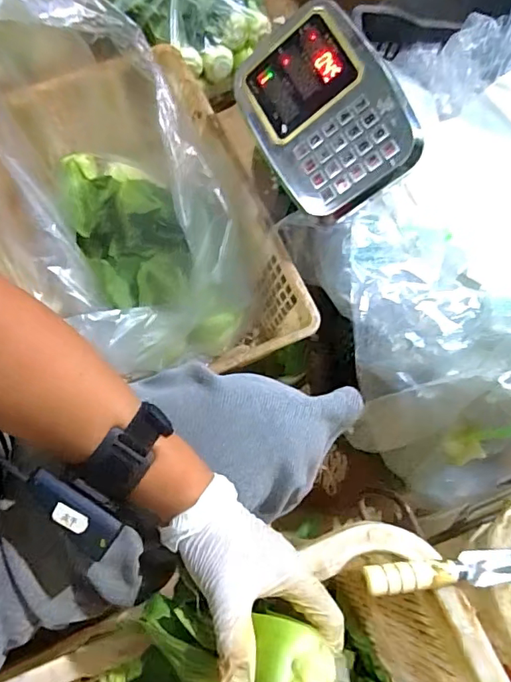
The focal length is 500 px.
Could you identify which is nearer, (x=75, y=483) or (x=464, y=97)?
(x=75, y=483)

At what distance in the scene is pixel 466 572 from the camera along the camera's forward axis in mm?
452

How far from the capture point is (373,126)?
58.2cm

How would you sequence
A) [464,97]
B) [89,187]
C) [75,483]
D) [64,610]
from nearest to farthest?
[75,483] → [64,610] → [89,187] → [464,97]

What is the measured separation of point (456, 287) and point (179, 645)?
0.504 m

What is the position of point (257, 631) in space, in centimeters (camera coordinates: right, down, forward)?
(-0.2, 17.6, 30.0)

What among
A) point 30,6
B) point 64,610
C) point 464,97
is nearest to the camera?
point 64,610

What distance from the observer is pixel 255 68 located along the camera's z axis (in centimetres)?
63.5

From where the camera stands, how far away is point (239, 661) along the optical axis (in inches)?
11.20

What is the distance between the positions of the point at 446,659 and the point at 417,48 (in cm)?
86.1

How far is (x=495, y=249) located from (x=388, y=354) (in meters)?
0.280

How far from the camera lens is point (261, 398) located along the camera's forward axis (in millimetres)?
384

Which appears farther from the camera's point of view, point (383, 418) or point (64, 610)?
point (383, 418)

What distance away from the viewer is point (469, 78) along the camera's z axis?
831 millimetres

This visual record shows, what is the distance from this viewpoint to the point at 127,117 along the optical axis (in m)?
0.738

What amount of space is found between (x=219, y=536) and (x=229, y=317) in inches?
16.56

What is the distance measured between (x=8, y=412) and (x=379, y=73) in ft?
1.707

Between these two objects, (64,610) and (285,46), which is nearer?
(64,610)

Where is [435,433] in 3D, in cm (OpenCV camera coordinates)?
(22.3, 12.2, 67.5)

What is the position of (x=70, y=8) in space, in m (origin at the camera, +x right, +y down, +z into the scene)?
(-0.185, -0.322, 0.486)

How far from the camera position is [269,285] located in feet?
2.311

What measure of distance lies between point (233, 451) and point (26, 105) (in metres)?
0.591

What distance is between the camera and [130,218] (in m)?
0.736
